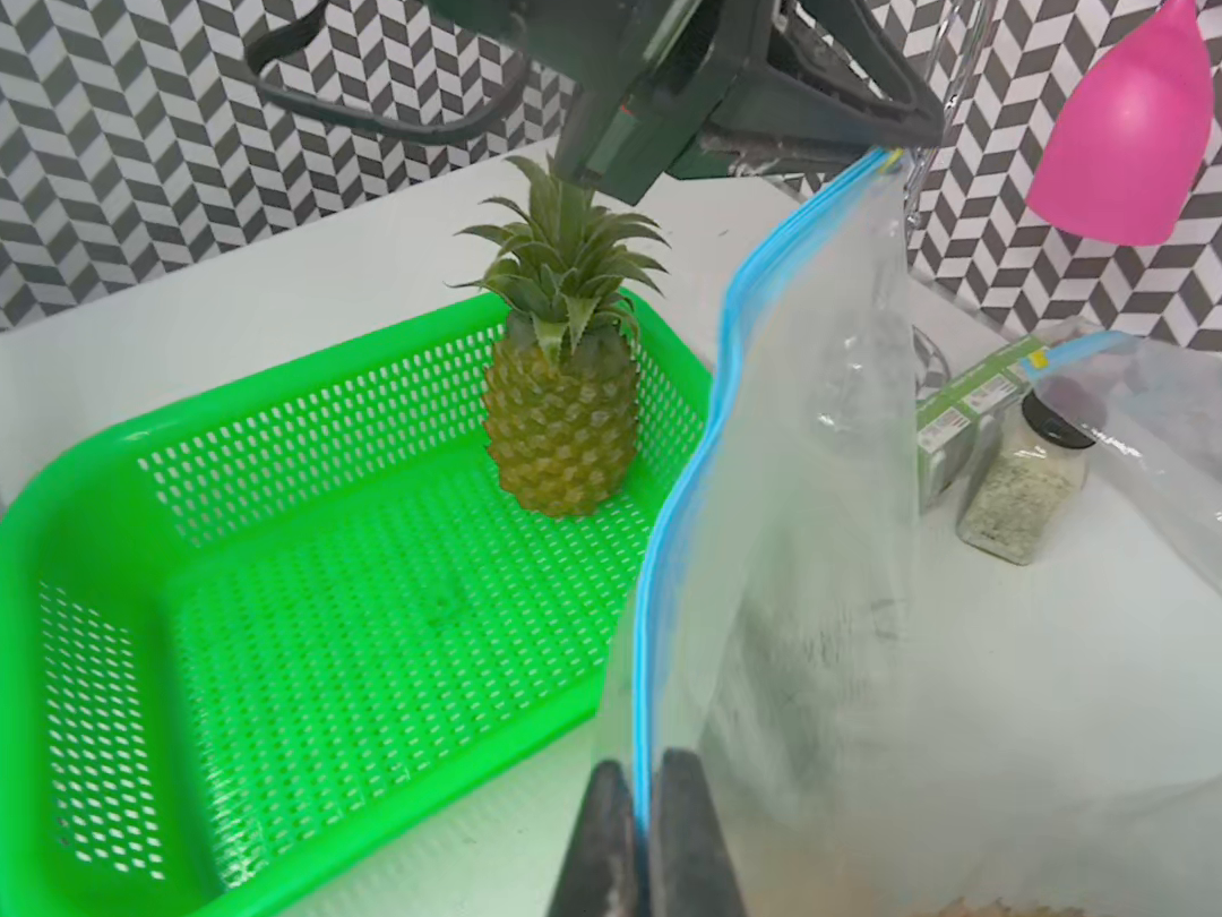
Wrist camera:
Would light from a torch held at the pineapple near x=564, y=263 have to travel left or right across the picture to reach the spice jar? Return JSON.

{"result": "right"}

In a left-right mirrored copy of this photo, which side shows the spice jar, left or right? Return JSON.

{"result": "left"}

If a horizontal line sweeps up the photo from its bottom edge, which would it touch first, the spice jar or the pineapple? Return JSON.

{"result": "the spice jar"}

